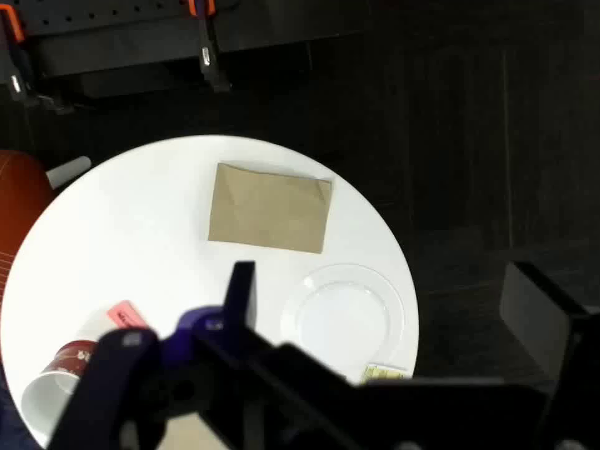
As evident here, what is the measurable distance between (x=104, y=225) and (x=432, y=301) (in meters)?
1.235

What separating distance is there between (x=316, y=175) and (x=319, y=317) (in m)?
0.212

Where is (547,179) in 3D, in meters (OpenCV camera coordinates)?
(0.837, -0.155, 1.567)

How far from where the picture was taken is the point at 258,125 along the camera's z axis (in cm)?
142.0

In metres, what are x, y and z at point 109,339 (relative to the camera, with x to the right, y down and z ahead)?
(-0.044, 0.027, 0.105)

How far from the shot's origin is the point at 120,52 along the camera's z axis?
20.25 inches

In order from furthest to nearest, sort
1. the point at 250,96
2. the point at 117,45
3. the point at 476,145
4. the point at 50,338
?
the point at 476,145
the point at 250,96
the point at 50,338
the point at 117,45

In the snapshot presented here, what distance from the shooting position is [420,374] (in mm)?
1627

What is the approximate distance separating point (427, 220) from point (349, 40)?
2.067 feet

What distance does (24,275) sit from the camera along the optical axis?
0.626 metres

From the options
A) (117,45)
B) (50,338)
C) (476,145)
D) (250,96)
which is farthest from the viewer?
(476,145)

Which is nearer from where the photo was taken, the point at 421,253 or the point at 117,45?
the point at 117,45

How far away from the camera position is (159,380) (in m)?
0.109

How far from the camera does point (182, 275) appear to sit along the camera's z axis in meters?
0.651

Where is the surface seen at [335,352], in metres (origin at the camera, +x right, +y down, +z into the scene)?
(0.054, 0.195, 0.701)

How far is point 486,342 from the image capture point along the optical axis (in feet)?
5.372

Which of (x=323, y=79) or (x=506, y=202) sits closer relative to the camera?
(x=323, y=79)

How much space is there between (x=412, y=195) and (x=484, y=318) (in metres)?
0.518

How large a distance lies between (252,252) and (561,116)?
4.382 feet

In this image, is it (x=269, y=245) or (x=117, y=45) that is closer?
(x=117, y=45)

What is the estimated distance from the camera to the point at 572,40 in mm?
1485

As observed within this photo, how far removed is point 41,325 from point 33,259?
0.096 metres

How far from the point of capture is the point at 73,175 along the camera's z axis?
1.272 meters
